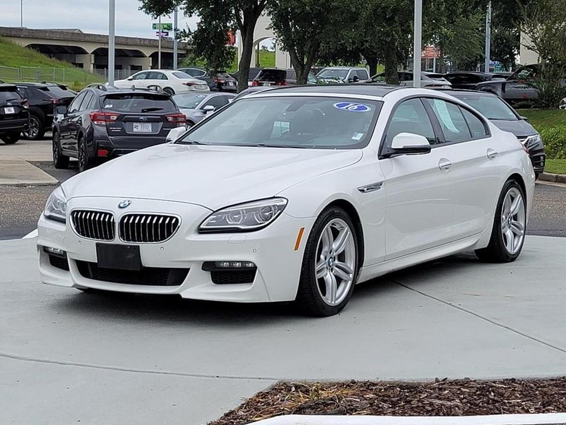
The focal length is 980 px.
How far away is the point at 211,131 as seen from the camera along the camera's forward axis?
25.7 feet

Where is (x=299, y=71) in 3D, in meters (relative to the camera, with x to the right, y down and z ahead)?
(0.64, -5.49, 38.42)

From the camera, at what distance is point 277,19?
118ft

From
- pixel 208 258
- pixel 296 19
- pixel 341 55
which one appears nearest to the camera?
pixel 208 258

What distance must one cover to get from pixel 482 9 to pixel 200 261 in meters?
33.3

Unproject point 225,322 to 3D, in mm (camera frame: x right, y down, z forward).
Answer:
(-366, 702, 6288)

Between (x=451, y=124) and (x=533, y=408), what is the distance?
415 centimetres

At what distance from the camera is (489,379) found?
498 centimetres

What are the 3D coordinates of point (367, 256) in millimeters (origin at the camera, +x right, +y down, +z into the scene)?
(581, 301, 6776)

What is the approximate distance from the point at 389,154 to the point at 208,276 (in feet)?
6.05

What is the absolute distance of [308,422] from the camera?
13.2 ft

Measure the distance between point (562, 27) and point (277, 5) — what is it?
10.6 meters

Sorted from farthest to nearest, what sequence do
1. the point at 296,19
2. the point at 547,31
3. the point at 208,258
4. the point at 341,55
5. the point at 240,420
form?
the point at 341,55
the point at 296,19
the point at 547,31
the point at 208,258
the point at 240,420

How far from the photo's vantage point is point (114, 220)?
19.9 feet

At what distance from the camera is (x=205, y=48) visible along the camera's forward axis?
3920 cm

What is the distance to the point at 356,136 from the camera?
23.4 feet

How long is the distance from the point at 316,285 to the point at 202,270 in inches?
30.1

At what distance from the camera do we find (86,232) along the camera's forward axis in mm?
6215

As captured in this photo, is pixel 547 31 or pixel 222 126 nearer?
pixel 222 126

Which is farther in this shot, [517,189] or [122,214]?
[517,189]

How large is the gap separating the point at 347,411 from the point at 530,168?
5262mm

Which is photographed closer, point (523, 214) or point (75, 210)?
point (75, 210)

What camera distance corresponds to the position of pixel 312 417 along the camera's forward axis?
4.05 m
